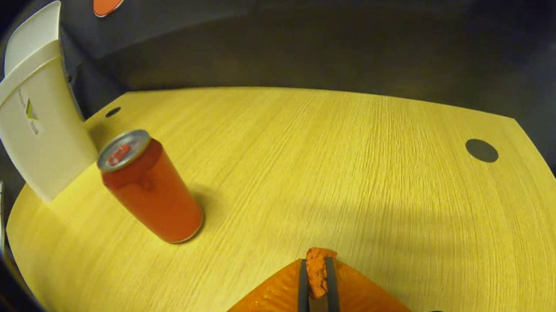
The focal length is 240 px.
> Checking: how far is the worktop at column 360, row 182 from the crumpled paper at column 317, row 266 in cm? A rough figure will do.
14
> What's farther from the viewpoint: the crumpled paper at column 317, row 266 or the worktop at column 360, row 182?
worktop
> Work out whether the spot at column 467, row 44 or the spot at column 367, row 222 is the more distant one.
spot at column 467, row 44
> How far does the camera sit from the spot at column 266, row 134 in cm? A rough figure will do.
34
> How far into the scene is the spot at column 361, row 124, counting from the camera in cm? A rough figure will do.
32
